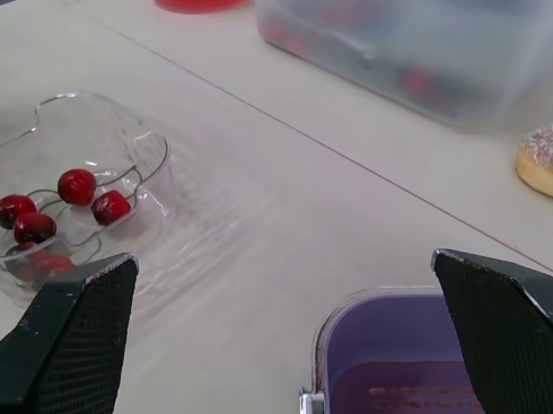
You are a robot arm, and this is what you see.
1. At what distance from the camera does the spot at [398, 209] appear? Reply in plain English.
Maybe 0.364 m.
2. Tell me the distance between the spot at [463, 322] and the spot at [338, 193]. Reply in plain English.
They're about 0.289 m apart.
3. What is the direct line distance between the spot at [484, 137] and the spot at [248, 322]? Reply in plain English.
Roughly 0.290 m.
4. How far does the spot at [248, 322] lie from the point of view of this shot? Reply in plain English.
Roughly 0.293 m from the viewpoint.
